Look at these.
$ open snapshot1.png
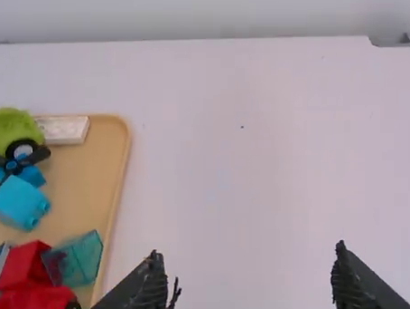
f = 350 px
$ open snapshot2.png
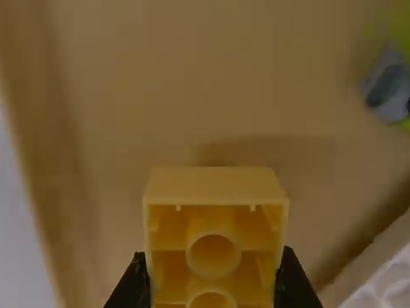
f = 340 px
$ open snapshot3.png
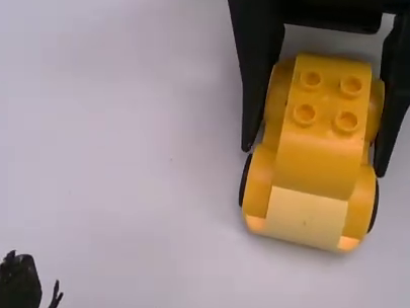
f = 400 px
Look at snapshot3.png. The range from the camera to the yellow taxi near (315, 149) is 16 cm.
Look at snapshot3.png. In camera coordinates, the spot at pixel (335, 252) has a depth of 19 cm.
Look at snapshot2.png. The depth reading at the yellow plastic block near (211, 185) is 8 cm.
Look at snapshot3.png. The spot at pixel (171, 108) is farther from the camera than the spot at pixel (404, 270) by 5 cm.
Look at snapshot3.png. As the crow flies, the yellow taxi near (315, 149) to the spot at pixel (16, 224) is 16 cm.
